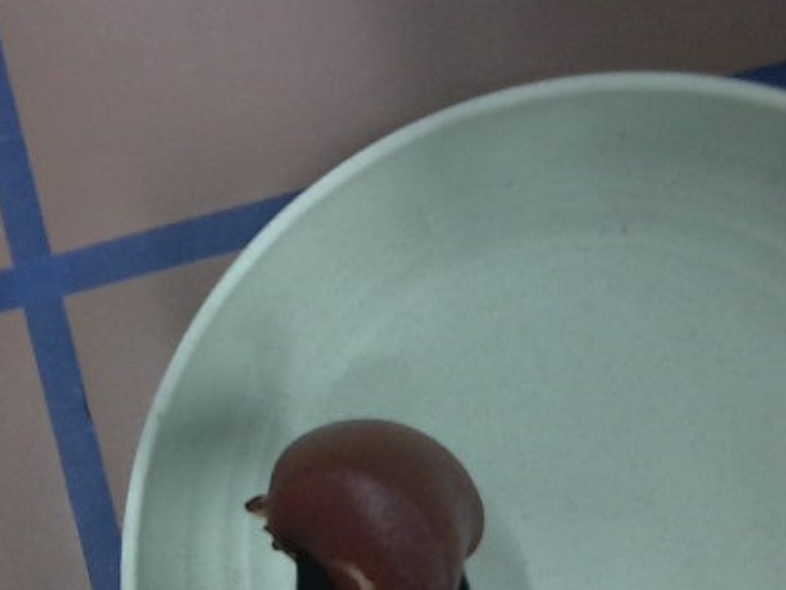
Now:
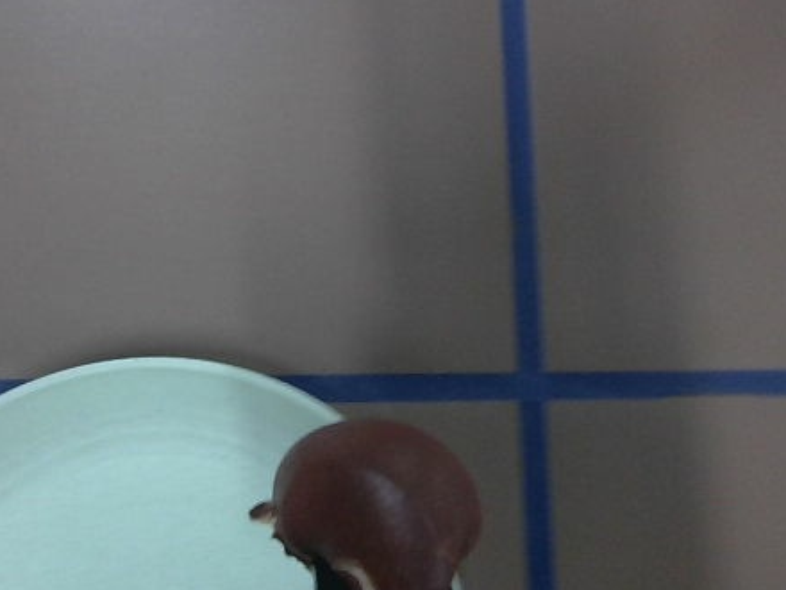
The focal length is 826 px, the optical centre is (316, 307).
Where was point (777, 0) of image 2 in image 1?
out of view
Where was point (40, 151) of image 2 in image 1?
out of view
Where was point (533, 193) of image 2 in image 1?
out of view
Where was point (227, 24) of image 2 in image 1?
out of view
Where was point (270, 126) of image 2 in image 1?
out of view
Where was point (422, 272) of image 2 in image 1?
out of view
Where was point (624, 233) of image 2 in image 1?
out of view
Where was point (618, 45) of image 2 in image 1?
out of view
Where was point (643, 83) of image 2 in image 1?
out of view
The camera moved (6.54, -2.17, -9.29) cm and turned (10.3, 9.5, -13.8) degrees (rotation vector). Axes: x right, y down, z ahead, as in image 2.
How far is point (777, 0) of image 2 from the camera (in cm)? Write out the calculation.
Same point in image 1: out of view, so can't triangulate
Depth by eye ≈ 33.0 cm
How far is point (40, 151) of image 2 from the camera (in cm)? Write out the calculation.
Same point in image 1: out of view, so can't triangulate
Depth by eye ≈ 29.5 cm
